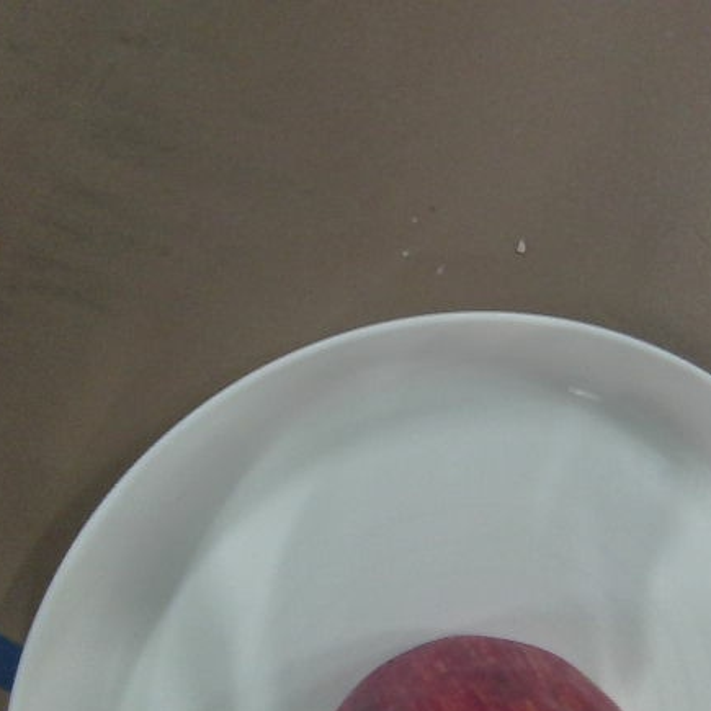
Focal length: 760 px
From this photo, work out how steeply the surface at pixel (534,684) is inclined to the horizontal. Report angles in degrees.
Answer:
Around 87°.
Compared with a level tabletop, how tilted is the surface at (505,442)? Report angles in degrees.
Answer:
Around 3°.
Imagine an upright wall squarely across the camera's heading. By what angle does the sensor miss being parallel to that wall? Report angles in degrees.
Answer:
Around 87°.
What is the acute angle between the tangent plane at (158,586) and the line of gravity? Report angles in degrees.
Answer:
Around 68°.
